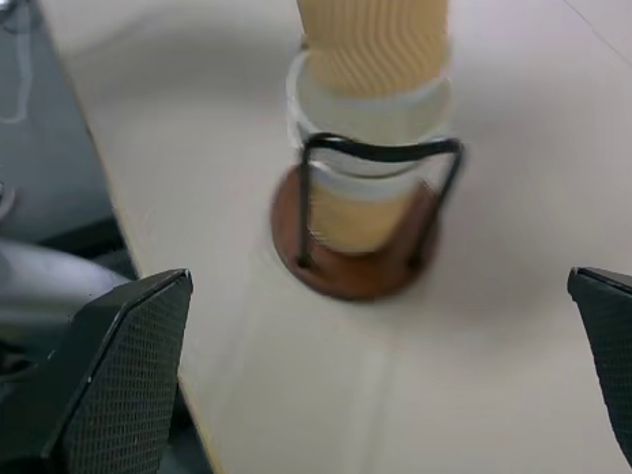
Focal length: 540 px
How far off is the surface at (x=409, y=350) from whoever took this picture?
1: 0.160 m
2: 0.293 m
2
How far apart are the cups at pixel (x=368, y=136) and the surface at (x=409, y=350) in real space, point to point?
1: 0.134 m
2: 0.070 m
1
The surface at (x=53, y=3) is how far from the surface at (x=151, y=380)?
1: 0.210 m
2: 0.429 m
2
How far off is the cups at pixel (x=368, y=136) from whoever took this picture?
1: 0.109 m
2: 0.409 m
3: 0.211 m
4: 0.056 m
3
